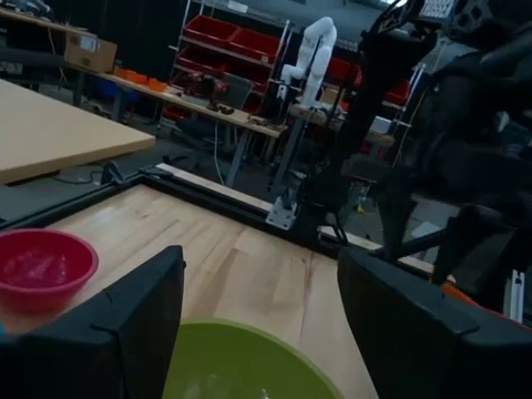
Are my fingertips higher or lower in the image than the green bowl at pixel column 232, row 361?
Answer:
Higher
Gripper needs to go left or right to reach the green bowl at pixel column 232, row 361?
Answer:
Left
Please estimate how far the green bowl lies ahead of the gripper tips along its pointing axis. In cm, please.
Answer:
About 15.6 cm
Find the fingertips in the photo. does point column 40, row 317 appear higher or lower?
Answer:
Lower
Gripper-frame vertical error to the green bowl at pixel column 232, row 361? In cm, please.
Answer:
Down 18.8 cm
